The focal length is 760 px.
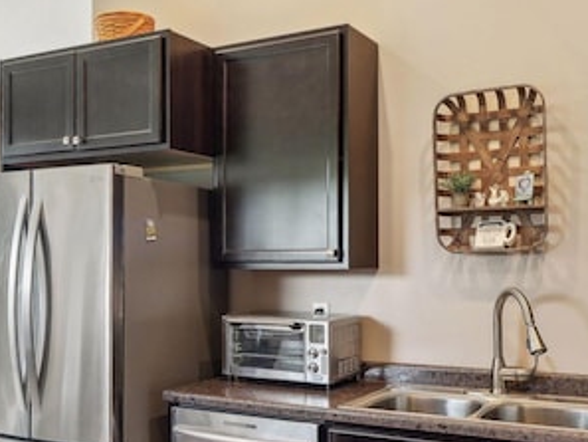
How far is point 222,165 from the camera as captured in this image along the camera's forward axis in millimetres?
3047

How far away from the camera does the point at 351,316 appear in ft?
9.76

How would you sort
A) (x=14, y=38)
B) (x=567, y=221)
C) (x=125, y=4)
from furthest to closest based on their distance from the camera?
1. (x=14, y=38)
2. (x=125, y=4)
3. (x=567, y=221)

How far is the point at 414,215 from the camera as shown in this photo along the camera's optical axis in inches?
115

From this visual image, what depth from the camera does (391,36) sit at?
9.82ft

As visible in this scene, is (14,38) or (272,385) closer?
(272,385)

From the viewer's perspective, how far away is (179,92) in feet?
9.55

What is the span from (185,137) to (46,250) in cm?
68

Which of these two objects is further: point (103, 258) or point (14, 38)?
point (14, 38)

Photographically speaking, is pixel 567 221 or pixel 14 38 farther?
pixel 14 38

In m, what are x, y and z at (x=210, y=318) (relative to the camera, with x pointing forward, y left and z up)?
(3.14, 0.35, -0.40)

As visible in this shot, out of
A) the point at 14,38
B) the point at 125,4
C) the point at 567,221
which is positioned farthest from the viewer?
the point at 14,38

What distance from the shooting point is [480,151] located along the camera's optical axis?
278cm

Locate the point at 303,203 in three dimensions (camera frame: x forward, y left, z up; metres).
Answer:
(2.86, -0.03, 0.07)

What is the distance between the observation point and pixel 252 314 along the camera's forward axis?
314cm

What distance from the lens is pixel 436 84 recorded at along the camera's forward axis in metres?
2.90

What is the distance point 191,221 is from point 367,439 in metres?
1.14

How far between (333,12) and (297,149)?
64cm

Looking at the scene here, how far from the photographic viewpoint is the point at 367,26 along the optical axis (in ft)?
9.97

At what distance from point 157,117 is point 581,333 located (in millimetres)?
1693

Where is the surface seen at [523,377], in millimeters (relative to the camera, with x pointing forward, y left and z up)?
(2624, -779, -534)

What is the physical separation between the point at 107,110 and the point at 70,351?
96 cm

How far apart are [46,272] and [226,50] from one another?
1112mm
